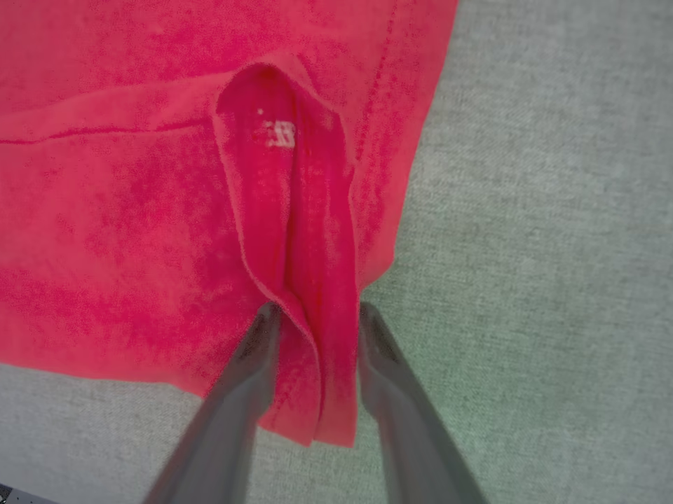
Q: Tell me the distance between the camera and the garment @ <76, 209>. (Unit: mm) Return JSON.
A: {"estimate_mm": 97}
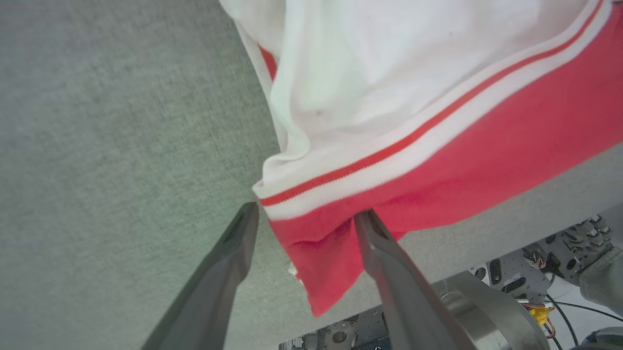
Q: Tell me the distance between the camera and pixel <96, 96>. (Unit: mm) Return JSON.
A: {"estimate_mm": 85}
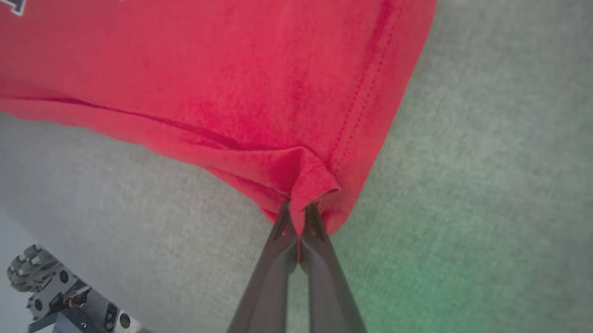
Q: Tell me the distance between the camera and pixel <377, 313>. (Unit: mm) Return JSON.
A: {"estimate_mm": 90}
